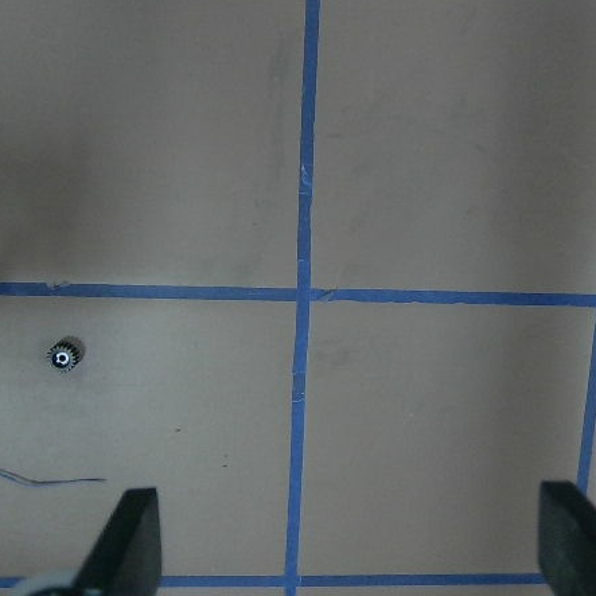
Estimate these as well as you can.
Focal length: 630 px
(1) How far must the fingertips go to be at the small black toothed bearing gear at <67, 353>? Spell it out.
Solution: thirty-six centimetres
